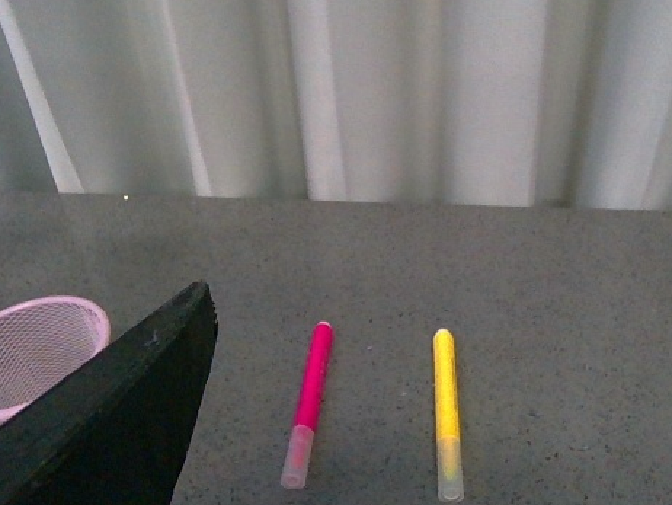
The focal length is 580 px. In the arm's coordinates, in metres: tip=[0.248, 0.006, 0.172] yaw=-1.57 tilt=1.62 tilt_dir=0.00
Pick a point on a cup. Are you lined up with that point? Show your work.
Cup: pixel (10, 347)
Going straight down, the gripper lands: below the picture
Error right in the picture ≈ -0.251 m
Error up in the picture ≈ 0.187 m
Picture right, in the arm's axes = (cos(yaw), sin(yaw)) = (cos(-1.57), sin(-1.57)) = (0.001, -1.000)
Picture up, in the arm's axes = (-sin(yaw), cos(yaw)) = (1.000, 0.001)
Move = error right × picture right + error up × picture up = -0.251 × (0.001, -1.000) + 0.187 × (1.000, 0.001) = (0.187, 0.251) m
Goal = tip + move = (0.248, 0.006) + (0.187, 0.251) = (0.435, 0.257) m
Length of the move = √(0.187² + 0.251²) = 0.313 m
Lined up (within 0.02 m)? 0.313 ≥ 0.02, so no
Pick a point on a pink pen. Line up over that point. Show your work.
Pink pen: pixel (309, 392)
Going straight down, the gripper lands: below the picture
Error right in the picture ≈ -0.077 m
Error up in the picture ≈ 0.217 m
Picture right, in the arm's axes = (cos(yaw), sin(yaw)) = (cos(-1.57), sin(-1.57)) = (0.001, -1.000)
Picture up, in the arm's axes = (-sin(yaw), cos(yaw)) = (1.000, 0.001)
Move = error right × picture right + error up × picture up = -0.077 × (0.001, -1.000) + 0.217 × (1.000, 0.001) = (0.217, 0.077) m
Goal = tip + move = (0.248, 0.006) + (0.217, 0.077) = (0.465, 0.083) m
Length of the move = √(0.217² + 0.077²) = 0.230 m
Lined up already (within 0.02 m)? 0.230 ≥ 0.02, so no
